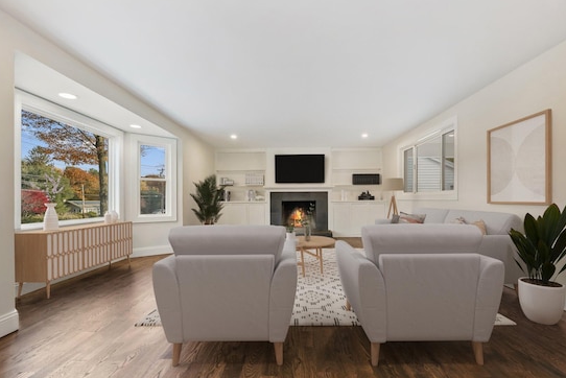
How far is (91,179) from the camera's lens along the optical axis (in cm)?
425

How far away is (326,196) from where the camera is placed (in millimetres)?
6997

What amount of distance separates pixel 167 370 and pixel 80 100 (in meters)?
3.33

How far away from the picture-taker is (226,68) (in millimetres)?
2954

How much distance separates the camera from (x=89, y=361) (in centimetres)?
169

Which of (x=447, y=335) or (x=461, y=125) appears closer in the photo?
(x=447, y=335)

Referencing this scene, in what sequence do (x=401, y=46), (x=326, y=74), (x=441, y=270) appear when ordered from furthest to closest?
1. (x=326, y=74)
2. (x=401, y=46)
3. (x=441, y=270)

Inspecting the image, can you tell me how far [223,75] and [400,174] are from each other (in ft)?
14.8

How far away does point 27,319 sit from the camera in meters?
2.34

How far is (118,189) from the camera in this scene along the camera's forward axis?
15.3 ft

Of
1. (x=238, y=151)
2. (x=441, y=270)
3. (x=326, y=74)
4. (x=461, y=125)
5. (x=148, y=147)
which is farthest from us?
(x=238, y=151)

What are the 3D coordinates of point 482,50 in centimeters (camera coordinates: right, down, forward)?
(195, -134, 255)

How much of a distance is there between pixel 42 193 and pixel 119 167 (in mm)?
1362

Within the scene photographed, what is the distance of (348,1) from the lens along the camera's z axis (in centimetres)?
195

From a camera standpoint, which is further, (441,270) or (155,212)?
(155,212)

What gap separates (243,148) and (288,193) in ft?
5.65

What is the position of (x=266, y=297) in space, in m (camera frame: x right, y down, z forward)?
(-0.09, 0.65, 1.55)

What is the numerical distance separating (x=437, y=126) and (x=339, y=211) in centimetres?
311

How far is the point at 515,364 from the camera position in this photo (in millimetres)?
1523

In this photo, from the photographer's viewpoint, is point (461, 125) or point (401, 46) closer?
point (401, 46)

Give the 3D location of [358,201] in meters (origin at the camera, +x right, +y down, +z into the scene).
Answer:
(2.02, 0.33, 6.88)

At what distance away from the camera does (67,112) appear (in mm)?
3703

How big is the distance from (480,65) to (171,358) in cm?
395
